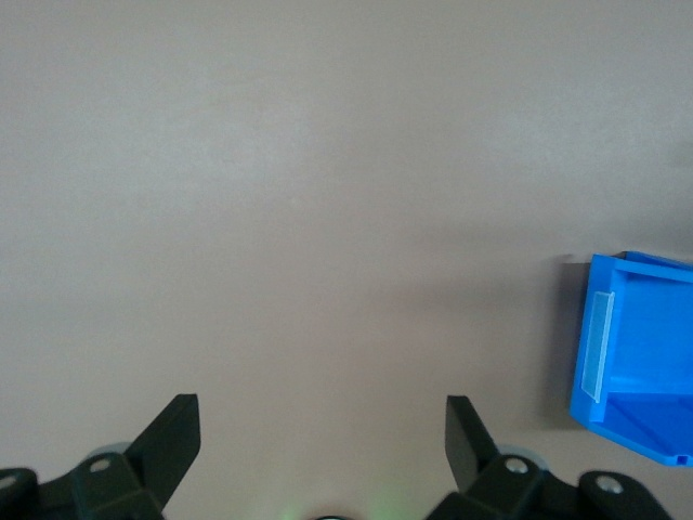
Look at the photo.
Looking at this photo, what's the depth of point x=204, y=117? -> Roughly 0.547 meters.
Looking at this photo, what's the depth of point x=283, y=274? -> Roughly 0.582 meters.
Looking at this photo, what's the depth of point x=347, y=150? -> Roughly 0.551 meters.
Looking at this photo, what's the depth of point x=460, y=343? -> Roughly 0.593 meters.
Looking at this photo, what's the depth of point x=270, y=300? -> Roughly 0.589 meters.
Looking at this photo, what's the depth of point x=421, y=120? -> Roughly 0.541 meters.
